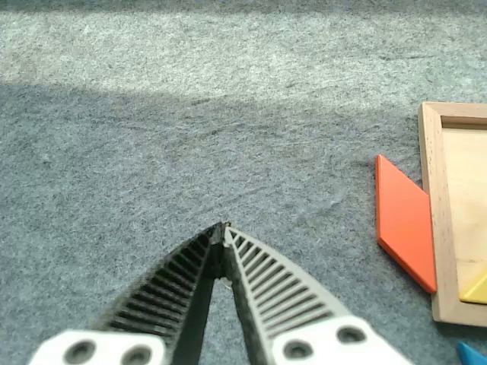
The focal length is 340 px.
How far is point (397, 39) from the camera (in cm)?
23.0
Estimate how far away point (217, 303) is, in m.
0.175
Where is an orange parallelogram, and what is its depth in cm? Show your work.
Position in the image: (402, 220)
Edges: (376, 226), (430, 221)
Size in the image = √((430 − 376)² + (226 − 221)²) = 54 px
Physical size ≈ 2.6 cm
Distance from the camera = focal length × physical size / size in the image = 340 × 2.6 / 54 = 16.4 cm
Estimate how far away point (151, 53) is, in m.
0.247
